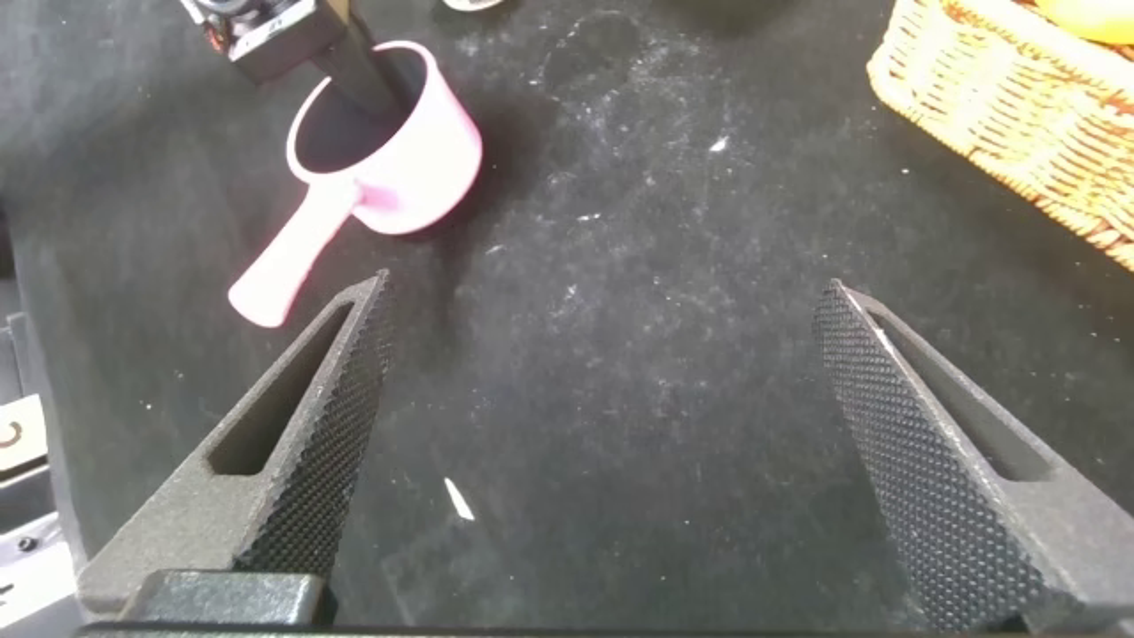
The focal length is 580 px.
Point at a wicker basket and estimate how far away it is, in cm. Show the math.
Location: (1017, 91)
Edges: (990, 172), (1079, 39)
Size in the image = sqrt((1079 - 990)^2 + (172 - 39)^2) = 160 px
Real size ≈ 6.3 cm
Distance = focal length * real size / size in the image = 580 * 6.3 / 160 = 22.8 cm
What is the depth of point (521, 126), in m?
0.33
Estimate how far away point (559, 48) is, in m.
0.34
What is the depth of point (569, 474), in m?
0.25
